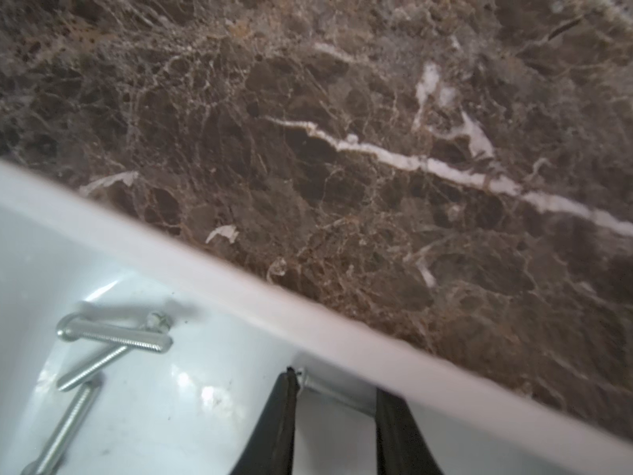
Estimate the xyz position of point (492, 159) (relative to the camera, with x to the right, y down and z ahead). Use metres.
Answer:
(0.072, -0.029, 0.105)

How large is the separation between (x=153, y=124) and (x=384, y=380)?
0.432 ft

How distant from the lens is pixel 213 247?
0.353 ft

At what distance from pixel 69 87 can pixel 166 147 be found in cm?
4.8

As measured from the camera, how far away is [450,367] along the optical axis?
10.0cm

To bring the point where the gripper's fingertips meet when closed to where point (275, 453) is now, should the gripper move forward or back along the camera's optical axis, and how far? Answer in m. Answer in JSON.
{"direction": "back", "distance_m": 0.032}

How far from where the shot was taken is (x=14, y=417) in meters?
0.098

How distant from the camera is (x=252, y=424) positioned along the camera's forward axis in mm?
98

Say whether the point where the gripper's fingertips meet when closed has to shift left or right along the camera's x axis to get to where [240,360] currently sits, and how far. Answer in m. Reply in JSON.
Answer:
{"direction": "left", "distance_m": 0.033}

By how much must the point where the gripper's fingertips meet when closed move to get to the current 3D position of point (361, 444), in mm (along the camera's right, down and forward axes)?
(11, 19, 1)

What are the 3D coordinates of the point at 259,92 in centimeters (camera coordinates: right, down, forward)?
(-2.3, -5.6, 11.2)

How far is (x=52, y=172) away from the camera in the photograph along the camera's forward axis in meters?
0.113

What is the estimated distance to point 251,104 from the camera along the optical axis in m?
0.112

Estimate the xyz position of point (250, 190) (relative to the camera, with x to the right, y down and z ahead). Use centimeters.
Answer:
(-2.6, -1.7, 10.9)

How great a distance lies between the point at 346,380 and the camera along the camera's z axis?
0.322 ft

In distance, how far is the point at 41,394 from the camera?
100 millimetres

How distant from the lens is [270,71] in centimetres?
11.2

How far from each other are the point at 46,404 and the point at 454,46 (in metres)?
0.203

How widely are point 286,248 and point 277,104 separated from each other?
0.056 metres

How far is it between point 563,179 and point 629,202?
0.090ft

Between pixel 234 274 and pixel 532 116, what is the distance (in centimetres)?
13.5

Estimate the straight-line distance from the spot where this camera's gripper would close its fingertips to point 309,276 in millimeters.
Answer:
39
